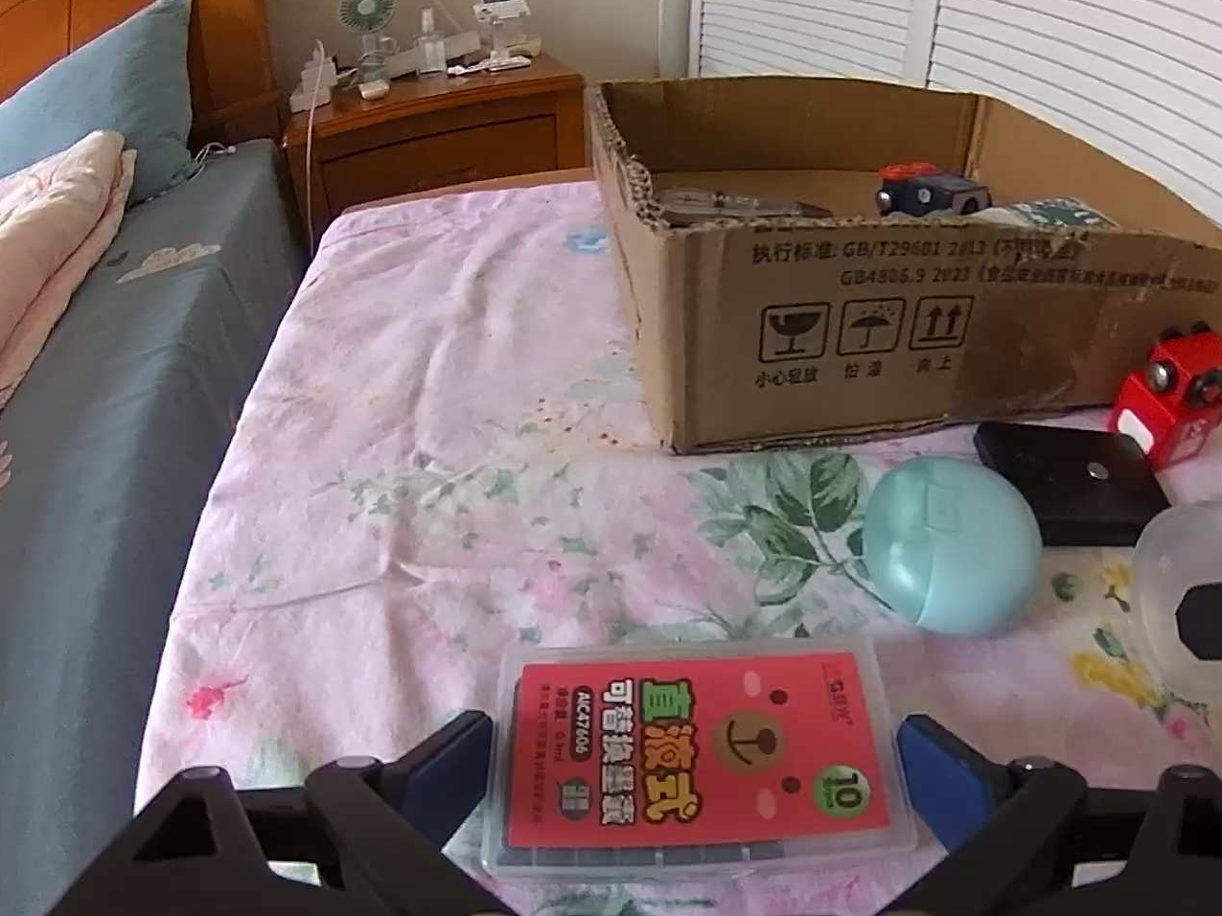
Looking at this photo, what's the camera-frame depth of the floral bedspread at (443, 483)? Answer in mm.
Somewhere near 212 millimetres.
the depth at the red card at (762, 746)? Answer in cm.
Close to 14.3 centimetres.
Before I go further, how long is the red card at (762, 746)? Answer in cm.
It comes to about 7.6 centimetres.
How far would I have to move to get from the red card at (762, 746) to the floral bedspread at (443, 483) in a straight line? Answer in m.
Looks like 0.131 metres.
